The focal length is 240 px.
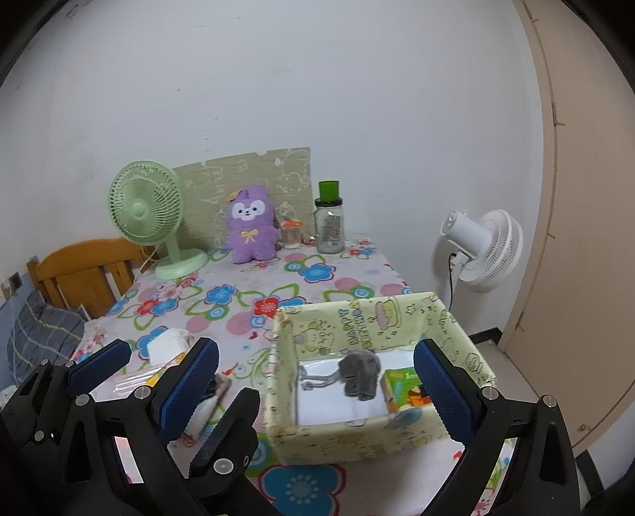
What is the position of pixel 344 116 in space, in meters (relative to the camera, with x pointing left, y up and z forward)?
(-0.084, 0.456, 0.610)

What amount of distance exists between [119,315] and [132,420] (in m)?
0.557

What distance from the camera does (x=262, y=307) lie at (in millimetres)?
449

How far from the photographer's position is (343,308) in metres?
0.277

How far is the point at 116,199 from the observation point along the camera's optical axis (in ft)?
1.395

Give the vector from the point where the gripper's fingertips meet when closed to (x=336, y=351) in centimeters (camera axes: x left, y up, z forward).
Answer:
(-2.6, -6.5, 17.3)

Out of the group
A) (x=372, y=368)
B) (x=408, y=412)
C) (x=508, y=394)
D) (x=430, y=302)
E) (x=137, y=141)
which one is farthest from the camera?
(x=508, y=394)

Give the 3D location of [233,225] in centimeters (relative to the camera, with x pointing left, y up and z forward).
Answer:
(22.0, 12.5, 62.2)

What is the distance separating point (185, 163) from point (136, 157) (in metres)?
0.195

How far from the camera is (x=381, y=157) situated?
2.219ft

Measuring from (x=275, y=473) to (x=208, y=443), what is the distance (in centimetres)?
18.2

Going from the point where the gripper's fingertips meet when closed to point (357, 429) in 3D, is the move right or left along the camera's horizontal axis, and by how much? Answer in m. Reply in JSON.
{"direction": "right", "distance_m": 0.028}

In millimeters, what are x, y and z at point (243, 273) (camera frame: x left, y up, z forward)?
(177, -2, 583)

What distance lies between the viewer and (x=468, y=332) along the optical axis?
3.583 feet

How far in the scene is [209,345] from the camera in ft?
0.330

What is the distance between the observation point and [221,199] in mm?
687

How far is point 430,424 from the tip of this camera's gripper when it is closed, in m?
0.132

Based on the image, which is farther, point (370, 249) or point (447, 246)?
point (447, 246)

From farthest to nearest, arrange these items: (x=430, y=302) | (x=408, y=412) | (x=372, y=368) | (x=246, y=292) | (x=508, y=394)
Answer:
(x=508, y=394), (x=246, y=292), (x=430, y=302), (x=372, y=368), (x=408, y=412)

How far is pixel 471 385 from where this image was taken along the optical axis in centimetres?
6.9

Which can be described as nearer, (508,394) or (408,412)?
(408,412)

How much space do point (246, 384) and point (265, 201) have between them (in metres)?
0.499

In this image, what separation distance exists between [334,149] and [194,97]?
467 millimetres

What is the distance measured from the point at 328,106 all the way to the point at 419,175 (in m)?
0.366

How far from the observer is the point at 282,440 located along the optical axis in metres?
0.139

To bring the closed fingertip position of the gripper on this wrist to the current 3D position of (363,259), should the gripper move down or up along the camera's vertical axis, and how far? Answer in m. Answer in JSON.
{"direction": "up", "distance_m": 0.069}

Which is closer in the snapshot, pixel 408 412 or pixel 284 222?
pixel 408 412
